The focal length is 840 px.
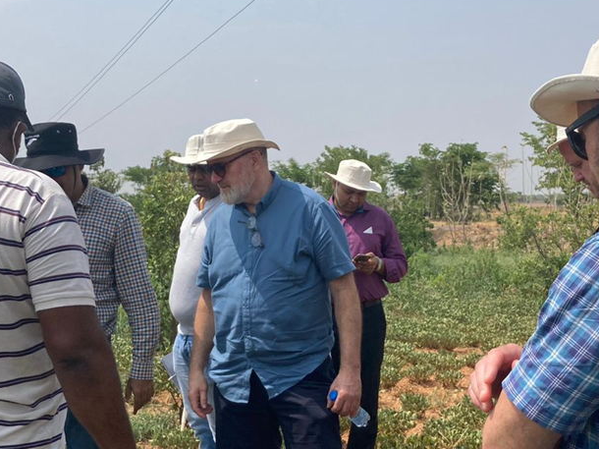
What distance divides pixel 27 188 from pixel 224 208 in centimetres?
172

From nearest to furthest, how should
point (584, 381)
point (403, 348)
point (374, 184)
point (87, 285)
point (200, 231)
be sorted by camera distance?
1. point (584, 381)
2. point (87, 285)
3. point (200, 231)
4. point (374, 184)
5. point (403, 348)

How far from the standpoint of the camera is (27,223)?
2059mm

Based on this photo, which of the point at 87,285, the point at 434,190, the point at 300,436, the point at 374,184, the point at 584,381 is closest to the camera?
the point at 584,381

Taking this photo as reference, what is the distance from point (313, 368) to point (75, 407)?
4.96 feet

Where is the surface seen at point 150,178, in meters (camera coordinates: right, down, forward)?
(-1.72, -0.53, 9.74)

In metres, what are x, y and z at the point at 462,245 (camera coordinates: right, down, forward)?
(5.97, 0.76, 30.54)

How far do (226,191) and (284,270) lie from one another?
443 mm

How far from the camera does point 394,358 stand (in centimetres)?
1056

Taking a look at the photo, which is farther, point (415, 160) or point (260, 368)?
point (415, 160)

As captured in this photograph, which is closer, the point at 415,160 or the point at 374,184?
the point at 374,184

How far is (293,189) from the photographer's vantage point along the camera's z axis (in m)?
3.64

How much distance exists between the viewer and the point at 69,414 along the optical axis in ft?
12.9

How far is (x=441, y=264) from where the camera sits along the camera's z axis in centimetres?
2401

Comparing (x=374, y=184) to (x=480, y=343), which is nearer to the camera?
(x=374, y=184)

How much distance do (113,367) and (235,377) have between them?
150 centimetres

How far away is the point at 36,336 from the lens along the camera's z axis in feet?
7.01

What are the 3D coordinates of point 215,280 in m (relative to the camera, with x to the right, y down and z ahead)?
(-0.37, 0.25, 3.73)

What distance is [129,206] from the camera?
13.2 ft

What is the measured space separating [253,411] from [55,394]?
151 cm

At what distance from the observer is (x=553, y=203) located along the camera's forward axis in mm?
15854

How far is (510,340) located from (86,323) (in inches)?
415

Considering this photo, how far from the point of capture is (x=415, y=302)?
1766cm
